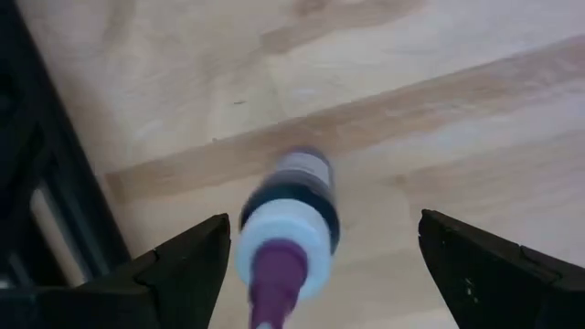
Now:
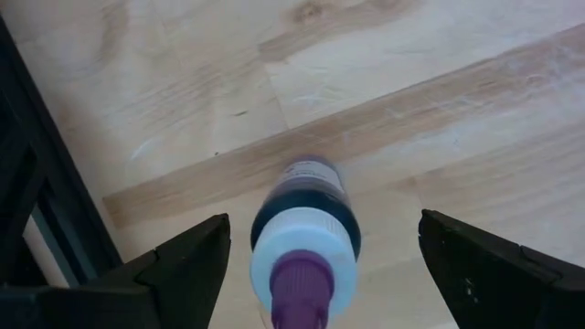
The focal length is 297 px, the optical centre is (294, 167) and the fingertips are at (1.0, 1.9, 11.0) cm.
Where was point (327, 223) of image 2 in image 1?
[308, 216]
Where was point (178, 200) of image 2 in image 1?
[177, 181]
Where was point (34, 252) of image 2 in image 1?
[40, 225]
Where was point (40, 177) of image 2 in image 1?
[47, 154]
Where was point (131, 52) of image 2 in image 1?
[138, 35]
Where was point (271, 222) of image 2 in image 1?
[258, 210]
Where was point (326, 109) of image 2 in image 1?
[323, 103]
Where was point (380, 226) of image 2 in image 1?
[367, 218]
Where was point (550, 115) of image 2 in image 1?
[541, 123]
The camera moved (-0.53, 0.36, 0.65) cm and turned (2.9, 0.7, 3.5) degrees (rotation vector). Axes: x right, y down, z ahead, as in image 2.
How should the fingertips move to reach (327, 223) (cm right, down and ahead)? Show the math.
Same point in image 1: (308, 216)
Lens distortion: small
With the camera's turn undone = (308, 216) rotated by (-2.9, -0.7, -3.5) degrees = (308, 231)
Disparity in x = 308 - 327 = -19 px
Pixels from centre = 308 - 294 = 14 px
Depth = (focal length * move right - pixels from centre * move ahead) / disparity = (297 * (-0.53) - 14 * 0.65) / (-19) = (-157.41 - 9.1) / (-19) = -166.51 / (-19) = 8.8 cm
Right of the camera = (x - centre x) * depth / focal length = (327 - 294) * 8.8 / 297 = 1.0 cm
Down from the camera = (y - centre y) * depth / focal length = (223 - 167) * 8.8 / 297 = 1.7 cm
Offset = (right, down, depth) - fingertips = (1.0, 1.7, 8.8) - (1.0, 1.9, 11.0) = (0.0, -0.2, -2.2) cm
Between the fingers? yes
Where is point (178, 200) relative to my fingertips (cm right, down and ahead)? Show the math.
Same point in image 1: (177, 181)
Lens distortion: small
With the camera's turn undone = (177, 181) rotated by (-2.9, -0.7, -3.5) degrees = (174, 204)
Disparity in x = 174 - 178 = -4 px, too small to triangulate
Depth by eye ~ 18.8 cm
Right of the camera = (x - centre x) * depth / focal length = (178 - 294) * 18.8 / 297 = -7.3 cm
Down from the camera = (y - centre y) * depth / focal length = (200 - 167) * 18.8 / 297 = 2.1 cm
Offset = (right, down, depth) - fingertips = (-7.3, 2.1, 18.8) - (1.0, 1.9, 11.0) = (-8.3, 0.2, 7.8) cm
Between the fingers? no
